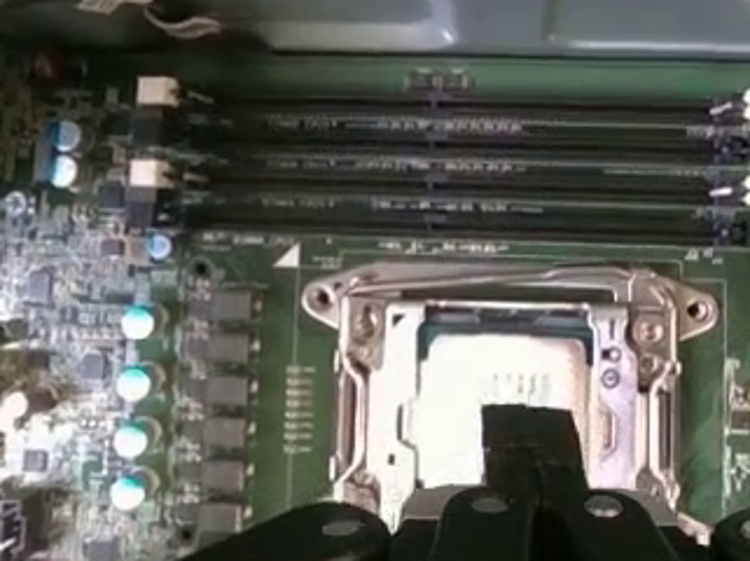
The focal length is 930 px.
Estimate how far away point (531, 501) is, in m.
0.120
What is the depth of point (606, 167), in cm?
23.0
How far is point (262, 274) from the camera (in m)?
0.234
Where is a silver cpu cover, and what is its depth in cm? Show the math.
Pixel: (440, 340)
Edge pixels: (339, 399), (677, 374)
Apparent size = sqrt((677 - 339)^2 + (399 - 374)^2) = 339 px
Actual size: about 8.2 cm
Depth = focal length * actual size / apparent size = 930 * 8.2 / 339 = 22.5 cm
